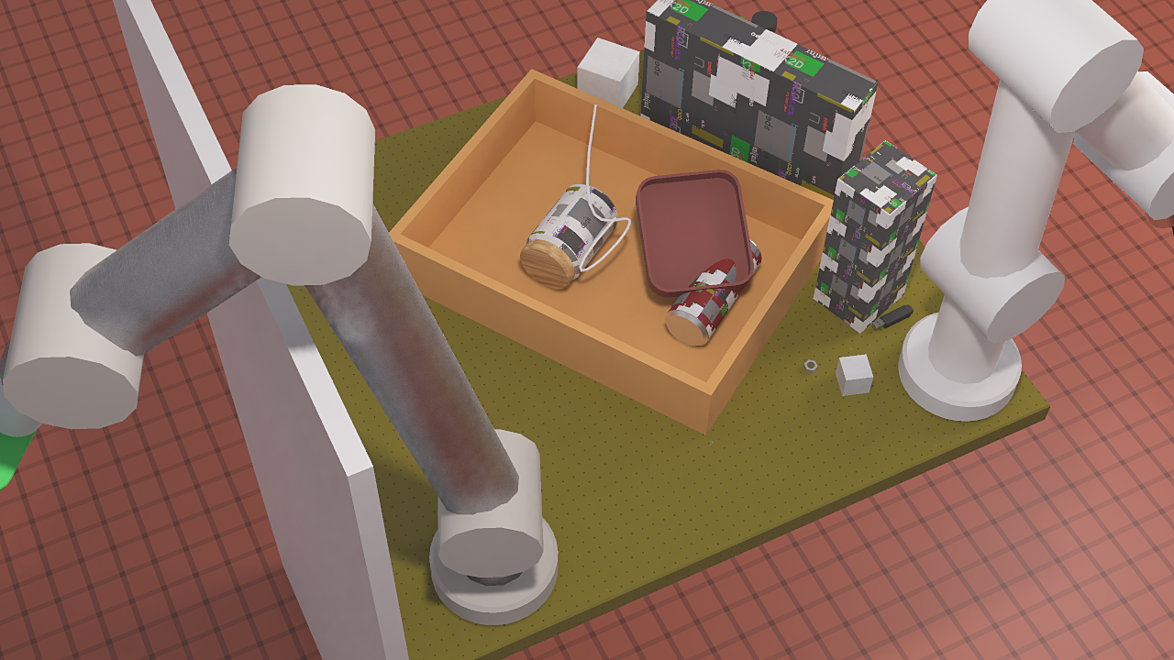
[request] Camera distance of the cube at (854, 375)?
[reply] 169 centimetres
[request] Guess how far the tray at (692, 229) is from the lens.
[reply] 176 centimetres
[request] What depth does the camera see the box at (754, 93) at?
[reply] 177 centimetres
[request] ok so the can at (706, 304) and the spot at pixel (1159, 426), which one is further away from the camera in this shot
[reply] the spot at pixel (1159, 426)
